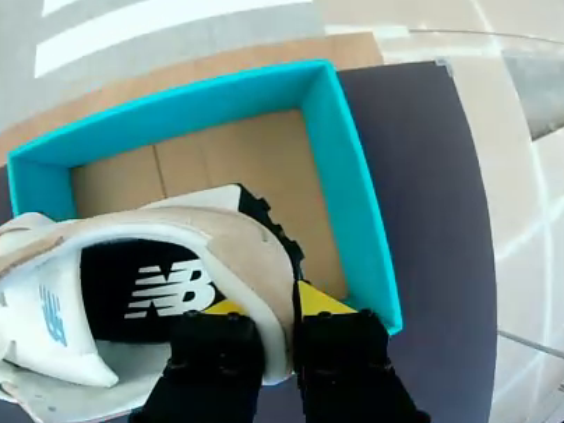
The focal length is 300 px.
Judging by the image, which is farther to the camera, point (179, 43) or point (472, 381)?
point (179, 43)

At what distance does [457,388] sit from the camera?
46.5 cm

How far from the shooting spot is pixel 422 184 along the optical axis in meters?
0.439

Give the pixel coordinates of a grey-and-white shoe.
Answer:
(25, 309)

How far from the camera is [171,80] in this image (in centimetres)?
108.5

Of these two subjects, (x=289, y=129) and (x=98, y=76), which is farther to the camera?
(x=98, y=76)

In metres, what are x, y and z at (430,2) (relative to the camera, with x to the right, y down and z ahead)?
(0.935, -1.255, 1.299)

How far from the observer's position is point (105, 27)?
3.321ft

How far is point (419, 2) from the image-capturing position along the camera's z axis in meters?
1.286

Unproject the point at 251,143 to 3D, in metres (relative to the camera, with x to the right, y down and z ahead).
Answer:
(-0.041, -0.092, 0.388)

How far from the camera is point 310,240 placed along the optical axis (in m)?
0.406

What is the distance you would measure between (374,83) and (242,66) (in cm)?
86.9

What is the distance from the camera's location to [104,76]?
103.0cm

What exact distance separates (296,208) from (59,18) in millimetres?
1649

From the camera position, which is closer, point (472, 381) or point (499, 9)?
point (472, 381)

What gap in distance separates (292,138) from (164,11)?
1195mm

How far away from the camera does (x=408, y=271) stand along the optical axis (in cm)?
43.5

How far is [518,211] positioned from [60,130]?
2082 millimetres
